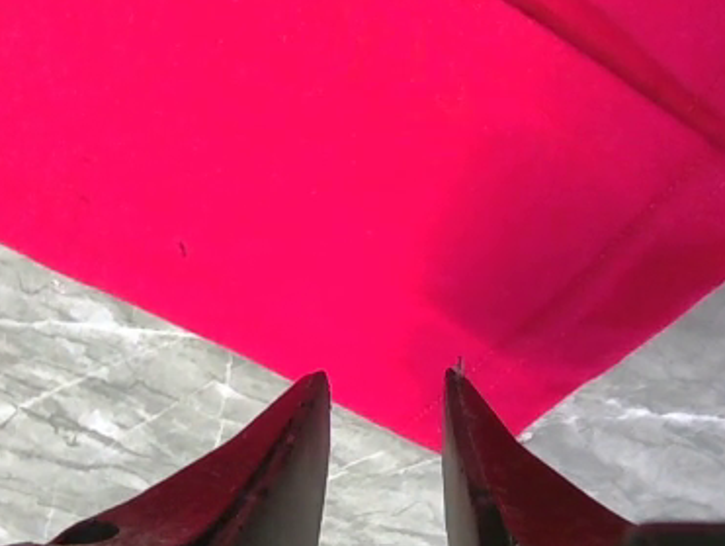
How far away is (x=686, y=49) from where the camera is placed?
140 mm

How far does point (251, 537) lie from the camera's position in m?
0.081

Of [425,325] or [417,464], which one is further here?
[417,464]

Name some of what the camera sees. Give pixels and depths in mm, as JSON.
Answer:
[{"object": "flat red cloth", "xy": [356, 106], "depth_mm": 156}]

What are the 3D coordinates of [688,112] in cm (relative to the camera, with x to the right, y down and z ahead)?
(6.4, -3.2, 14.8)

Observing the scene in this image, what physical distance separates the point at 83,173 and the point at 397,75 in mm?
74

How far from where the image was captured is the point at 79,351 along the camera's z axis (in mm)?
212

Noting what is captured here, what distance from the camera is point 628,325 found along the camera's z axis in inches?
7.07

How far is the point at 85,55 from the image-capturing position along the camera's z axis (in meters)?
0.158

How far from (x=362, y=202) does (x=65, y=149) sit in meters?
0.065

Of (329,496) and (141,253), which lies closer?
(141,253)

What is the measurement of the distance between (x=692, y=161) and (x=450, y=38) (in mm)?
56

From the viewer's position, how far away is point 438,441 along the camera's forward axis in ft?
0.669

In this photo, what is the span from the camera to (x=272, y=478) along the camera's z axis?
0.094m

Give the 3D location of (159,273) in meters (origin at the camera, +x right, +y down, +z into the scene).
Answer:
(-0.048, 0.000, 0.185)

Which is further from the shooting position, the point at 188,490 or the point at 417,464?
the point at 417,464

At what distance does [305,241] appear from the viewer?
17.6 cm

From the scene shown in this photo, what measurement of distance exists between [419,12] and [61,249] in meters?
0.101
